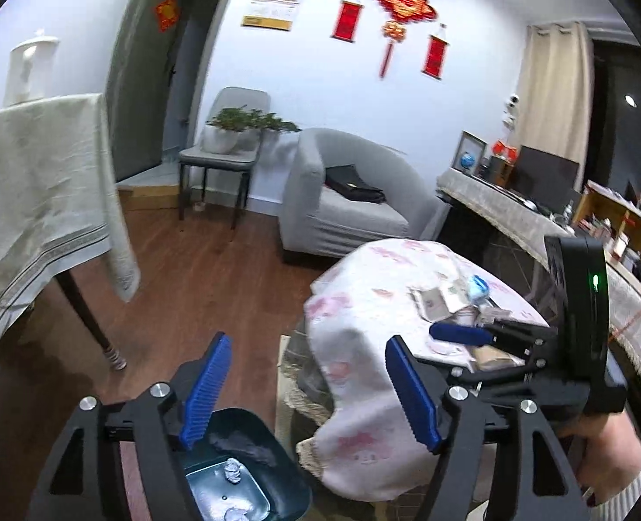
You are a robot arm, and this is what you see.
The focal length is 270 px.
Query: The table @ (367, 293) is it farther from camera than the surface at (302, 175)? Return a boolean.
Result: false
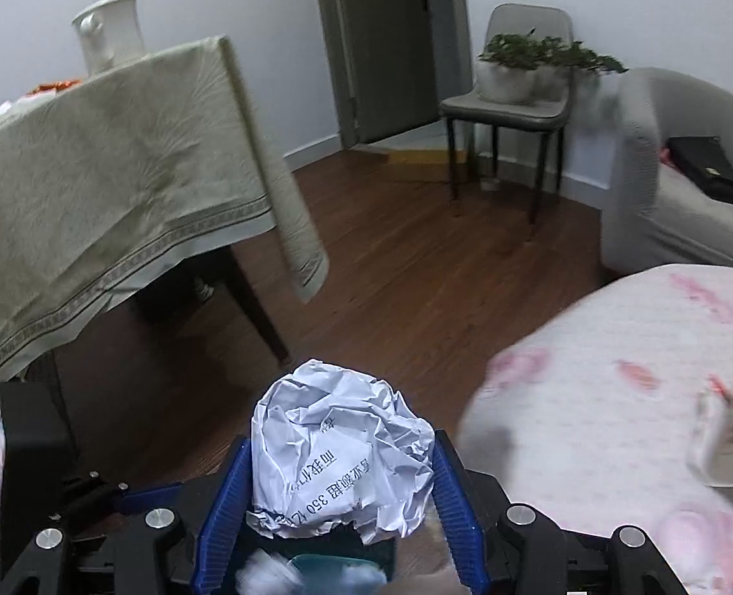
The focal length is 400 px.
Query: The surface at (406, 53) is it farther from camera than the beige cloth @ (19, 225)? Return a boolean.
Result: true
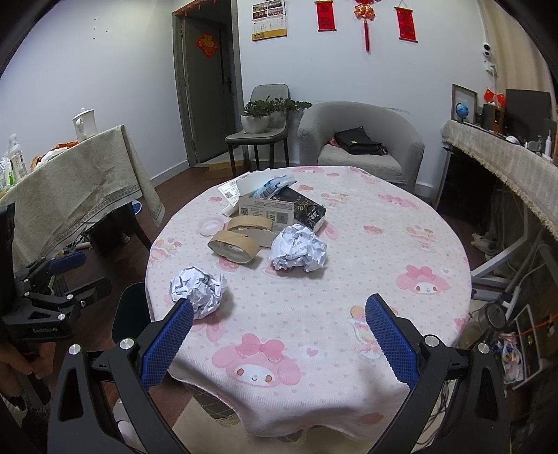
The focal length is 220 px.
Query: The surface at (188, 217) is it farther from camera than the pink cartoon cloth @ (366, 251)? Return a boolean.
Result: true
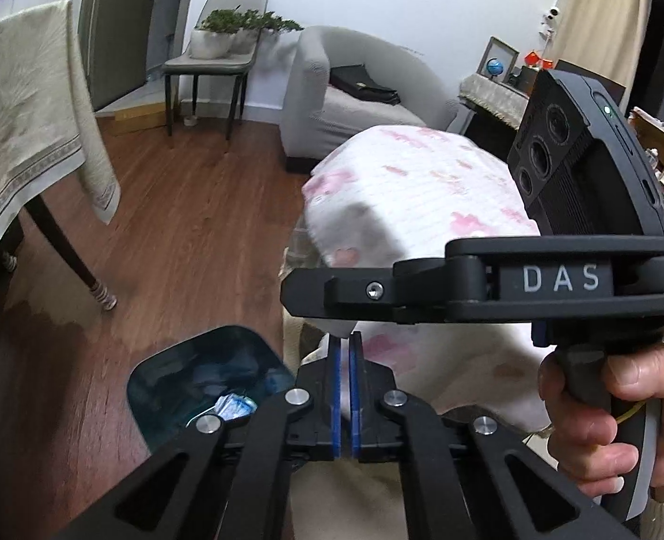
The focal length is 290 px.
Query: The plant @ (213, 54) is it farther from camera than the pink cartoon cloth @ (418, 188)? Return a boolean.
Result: true
